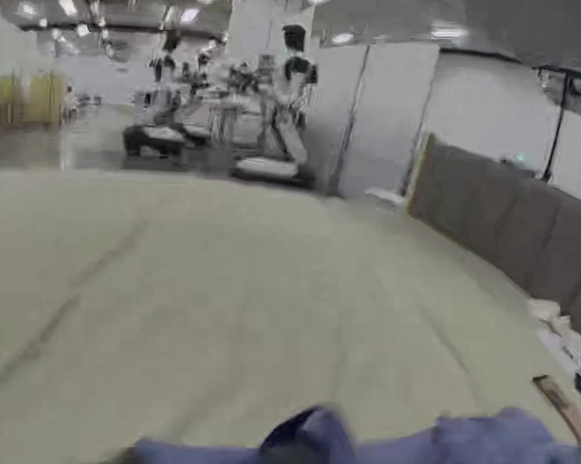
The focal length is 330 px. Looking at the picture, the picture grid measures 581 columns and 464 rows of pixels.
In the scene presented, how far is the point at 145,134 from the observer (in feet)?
11.024

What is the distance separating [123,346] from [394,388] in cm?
28.5

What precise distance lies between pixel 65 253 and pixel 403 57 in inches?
131.15

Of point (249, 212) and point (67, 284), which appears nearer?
point (67, 284)

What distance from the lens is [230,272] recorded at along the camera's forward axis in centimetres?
46.2

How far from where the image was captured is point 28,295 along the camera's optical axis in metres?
0.283

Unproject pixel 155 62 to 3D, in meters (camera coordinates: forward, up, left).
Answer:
(3.185, 1.942, 1.327)

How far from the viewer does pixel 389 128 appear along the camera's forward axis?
3.045 meters

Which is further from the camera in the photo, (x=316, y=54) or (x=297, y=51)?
(x=316, y=54)

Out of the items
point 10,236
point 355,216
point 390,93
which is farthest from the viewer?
point 390,93

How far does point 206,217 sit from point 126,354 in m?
0.437

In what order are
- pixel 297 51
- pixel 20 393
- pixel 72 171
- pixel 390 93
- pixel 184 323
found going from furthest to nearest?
1. pixel 390 93
2. pixel 297 51
3. pixel 72 171
4. pixel 184 323
5. pixel 20 393

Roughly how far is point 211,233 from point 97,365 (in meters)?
0.378

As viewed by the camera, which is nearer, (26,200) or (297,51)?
(26,200)

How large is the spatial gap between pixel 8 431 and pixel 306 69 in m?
2.682

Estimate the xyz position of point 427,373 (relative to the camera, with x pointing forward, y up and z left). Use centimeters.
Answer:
(36.9, -16.3, -17.8)

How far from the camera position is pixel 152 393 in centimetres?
22.3

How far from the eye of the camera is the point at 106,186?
747 millimetres

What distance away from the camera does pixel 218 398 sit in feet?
0.790

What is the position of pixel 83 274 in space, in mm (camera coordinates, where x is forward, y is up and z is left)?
(354, -44, 256)

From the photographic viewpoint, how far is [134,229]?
1.718ft

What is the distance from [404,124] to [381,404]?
117.47 inches

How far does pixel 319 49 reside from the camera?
4.048m
